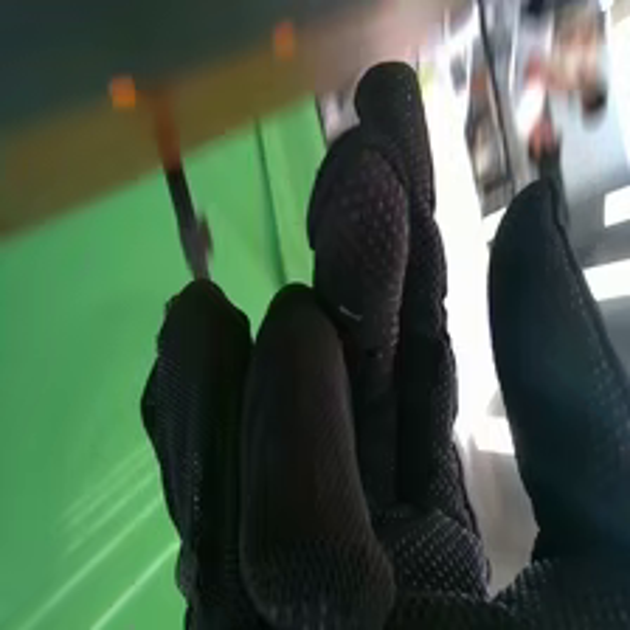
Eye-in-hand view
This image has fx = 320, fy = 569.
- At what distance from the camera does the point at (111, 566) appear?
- 1012 mm
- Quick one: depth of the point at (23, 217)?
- 292 mm
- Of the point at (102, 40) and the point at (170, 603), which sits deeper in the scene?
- The point at (170, 603)
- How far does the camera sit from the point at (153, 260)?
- 1112 mm
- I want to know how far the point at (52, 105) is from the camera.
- 213 mm
